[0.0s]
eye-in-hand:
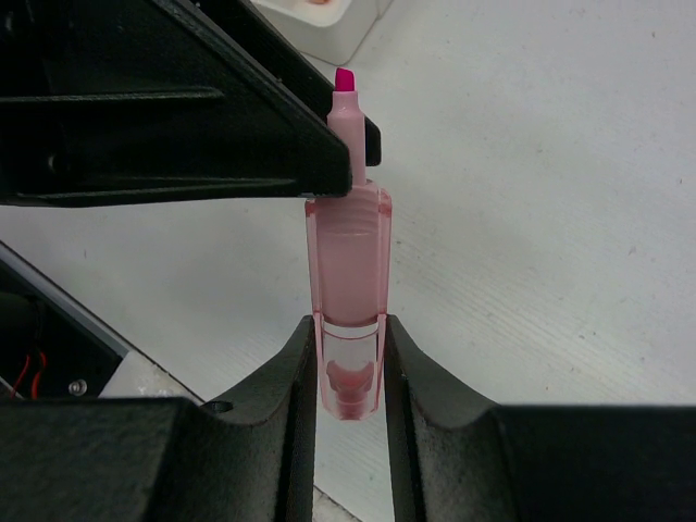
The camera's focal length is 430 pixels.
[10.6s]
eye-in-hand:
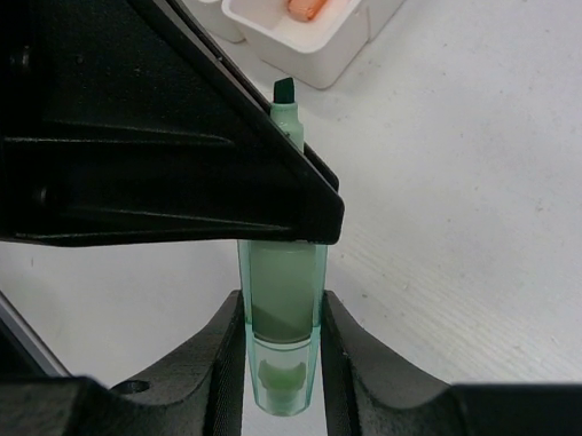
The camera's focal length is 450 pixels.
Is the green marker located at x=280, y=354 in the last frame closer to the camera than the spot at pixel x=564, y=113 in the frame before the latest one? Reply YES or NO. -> YES
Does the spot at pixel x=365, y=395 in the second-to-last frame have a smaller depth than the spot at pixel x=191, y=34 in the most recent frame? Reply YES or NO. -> NO
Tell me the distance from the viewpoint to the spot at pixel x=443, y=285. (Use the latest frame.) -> 0.304 m
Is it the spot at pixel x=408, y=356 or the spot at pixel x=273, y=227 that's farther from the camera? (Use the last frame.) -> The spot at pixel x=408, y=356
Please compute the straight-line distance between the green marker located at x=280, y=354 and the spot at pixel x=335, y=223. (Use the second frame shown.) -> 0.050 m
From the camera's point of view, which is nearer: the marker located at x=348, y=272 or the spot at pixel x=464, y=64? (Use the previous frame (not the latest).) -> The marker located at x=348, y=272
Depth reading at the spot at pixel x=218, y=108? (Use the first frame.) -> 0.097 m
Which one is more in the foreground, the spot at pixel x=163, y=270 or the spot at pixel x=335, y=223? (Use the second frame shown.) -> The spot at pixel x=335, y=223
